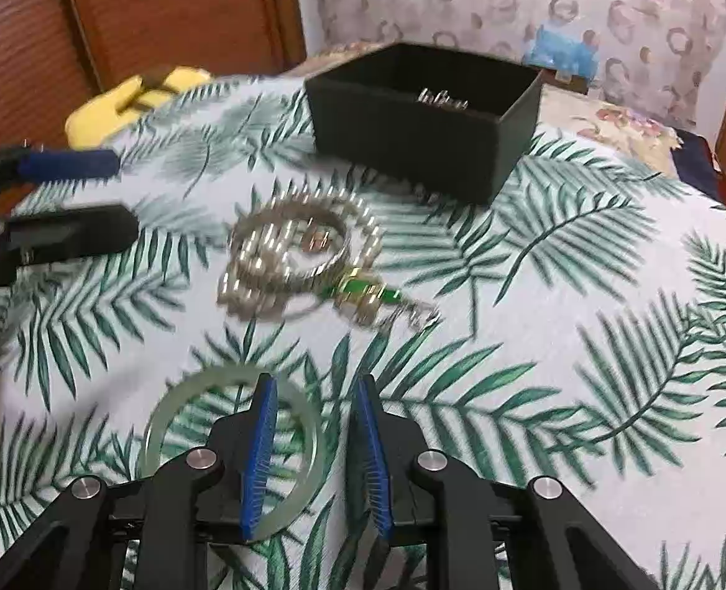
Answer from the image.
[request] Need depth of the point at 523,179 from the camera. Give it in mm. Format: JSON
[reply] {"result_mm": 229}
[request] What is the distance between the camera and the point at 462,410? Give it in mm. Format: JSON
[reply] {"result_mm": 137}
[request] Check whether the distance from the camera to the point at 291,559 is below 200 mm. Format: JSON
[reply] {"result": true}
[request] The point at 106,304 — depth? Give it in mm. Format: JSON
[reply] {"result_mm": 178}
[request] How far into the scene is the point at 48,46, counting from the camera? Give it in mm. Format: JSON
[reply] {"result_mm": 514}
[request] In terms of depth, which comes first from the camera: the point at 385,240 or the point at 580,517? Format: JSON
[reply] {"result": "point at 580,517"}
